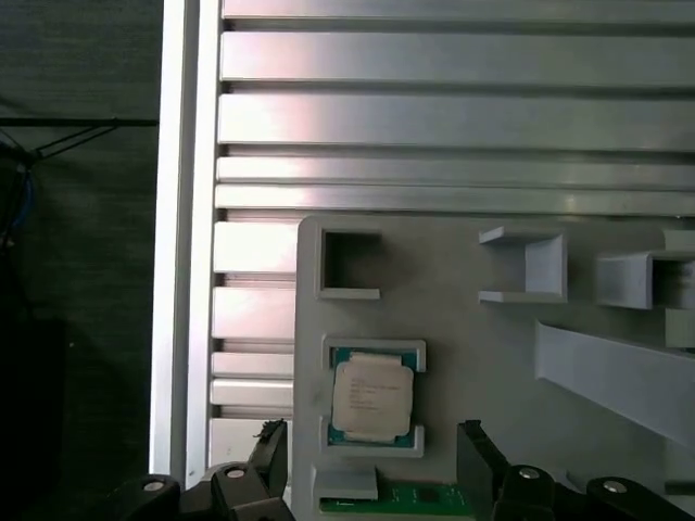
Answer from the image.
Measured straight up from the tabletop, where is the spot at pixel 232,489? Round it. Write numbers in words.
six inches
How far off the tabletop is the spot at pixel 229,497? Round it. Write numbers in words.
seven inches
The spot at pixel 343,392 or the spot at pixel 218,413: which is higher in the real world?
the spot at pixel 343,392
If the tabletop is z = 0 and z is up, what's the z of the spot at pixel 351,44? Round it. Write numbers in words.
zero inches
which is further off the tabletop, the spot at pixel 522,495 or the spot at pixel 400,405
the spot at pixel 522,495
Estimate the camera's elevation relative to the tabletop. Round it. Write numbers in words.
ten inches
